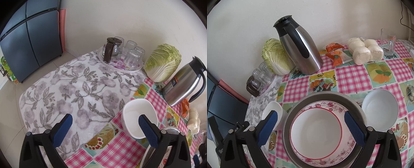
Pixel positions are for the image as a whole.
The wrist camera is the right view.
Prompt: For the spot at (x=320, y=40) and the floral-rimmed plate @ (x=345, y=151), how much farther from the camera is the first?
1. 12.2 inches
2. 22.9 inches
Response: 1.

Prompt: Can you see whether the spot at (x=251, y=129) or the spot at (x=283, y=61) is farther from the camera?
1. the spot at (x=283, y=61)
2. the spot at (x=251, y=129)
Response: 1.

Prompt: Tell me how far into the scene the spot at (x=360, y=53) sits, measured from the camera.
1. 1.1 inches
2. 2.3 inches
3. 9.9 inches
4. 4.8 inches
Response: 3.

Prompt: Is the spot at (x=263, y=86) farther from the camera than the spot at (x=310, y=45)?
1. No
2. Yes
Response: 2.

